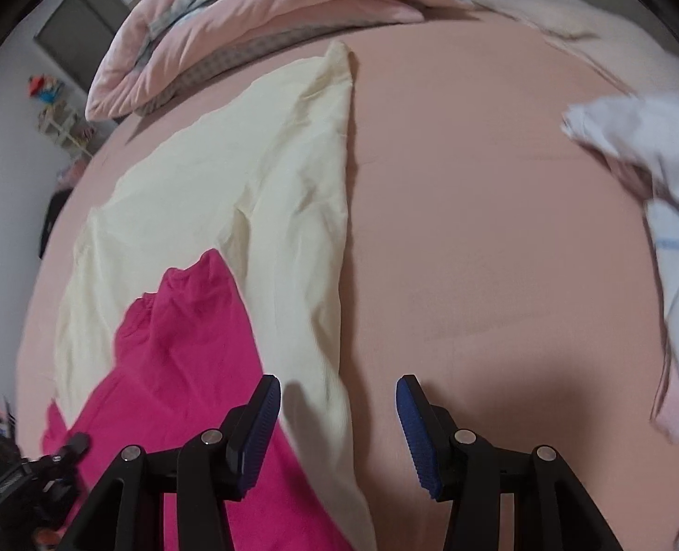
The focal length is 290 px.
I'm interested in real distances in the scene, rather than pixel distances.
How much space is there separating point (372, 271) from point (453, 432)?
8.7 centimetres

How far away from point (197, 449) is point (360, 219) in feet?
0.440

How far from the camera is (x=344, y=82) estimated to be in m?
0.244

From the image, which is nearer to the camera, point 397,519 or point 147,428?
point 397,519

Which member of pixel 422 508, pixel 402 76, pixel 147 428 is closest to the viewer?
pixel 422 508

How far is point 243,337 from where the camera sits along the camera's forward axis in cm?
14.7

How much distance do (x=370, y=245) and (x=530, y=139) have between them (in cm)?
13.7

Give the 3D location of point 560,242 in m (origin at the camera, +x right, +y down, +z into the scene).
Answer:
(0.111, -0.020, 0.113)

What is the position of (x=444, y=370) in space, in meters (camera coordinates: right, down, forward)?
(0.044, 0.039, 0.109)

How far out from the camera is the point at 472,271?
12.3 cm

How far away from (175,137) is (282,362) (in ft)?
1.279

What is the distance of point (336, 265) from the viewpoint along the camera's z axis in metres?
0.143

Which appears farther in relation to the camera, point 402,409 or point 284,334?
point 284,334

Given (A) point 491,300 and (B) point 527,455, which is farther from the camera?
(A) point 491,300

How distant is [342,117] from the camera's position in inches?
8.11

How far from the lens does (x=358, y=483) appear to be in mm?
99

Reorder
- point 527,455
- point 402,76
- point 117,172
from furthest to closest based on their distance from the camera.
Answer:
point 117,172 → point 402,76 → point 527,455

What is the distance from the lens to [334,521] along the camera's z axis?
9.0 cm

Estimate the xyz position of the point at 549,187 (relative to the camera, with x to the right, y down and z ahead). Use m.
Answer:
(0.119, -0.054, 0.127)

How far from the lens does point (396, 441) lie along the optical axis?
10.3cm

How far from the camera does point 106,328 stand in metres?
0.195

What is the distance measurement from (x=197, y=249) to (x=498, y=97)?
0.861 ft

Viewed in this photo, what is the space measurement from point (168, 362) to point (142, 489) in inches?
4.76
